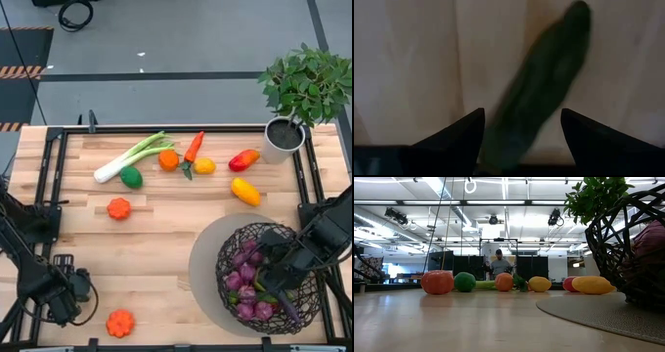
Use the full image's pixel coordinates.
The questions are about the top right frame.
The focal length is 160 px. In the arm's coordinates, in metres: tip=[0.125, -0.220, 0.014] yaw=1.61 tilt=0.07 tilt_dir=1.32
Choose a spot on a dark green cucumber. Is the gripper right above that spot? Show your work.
Dark green cucumber: at (548, 83)
Spot straight below the gripper: (521, 102)
Offset right in the image: about 0.023 m
Offset up in the image: about 0.016 m
Image right, in the arm's axes = (cos(yaw), sin(yaw)) = (cos(1.61), sin(1.61)) = (-0.039, 0.999)
Image up, in the arm's axes = (-sin(yaw), cos(yaw)) = (-0.999, -0.039)
Move = offset right * image right + offset up * image up = 0.023 * (-0.039, 0.999) + 0.016 * (-0.999, -0.039) = (-0.017, 0.022) m
Goal = tip + move = (0.125, -0.220) + (-0.017, 0.022) = (0.108, -0.198) m
Length of the move = sqrt((-0.017)^2 + 0.022^2) = 0.028 m
Lined up (within 0.02 m)? 0.028 >= 0.02, so no
